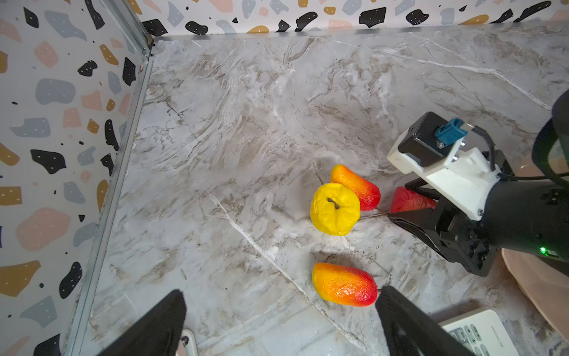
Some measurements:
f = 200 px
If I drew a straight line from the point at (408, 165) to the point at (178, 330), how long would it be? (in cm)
20.7 centimetres

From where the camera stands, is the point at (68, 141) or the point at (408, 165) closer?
The point at (408, 165)

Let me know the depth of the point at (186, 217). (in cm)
31.7 centimetres

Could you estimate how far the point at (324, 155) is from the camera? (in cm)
34.4 centimetres

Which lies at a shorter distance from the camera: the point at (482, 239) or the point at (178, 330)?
The point at (178, 330)

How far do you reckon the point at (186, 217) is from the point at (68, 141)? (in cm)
22.5 centimetres

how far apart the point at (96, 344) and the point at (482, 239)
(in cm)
46.7 centimetres

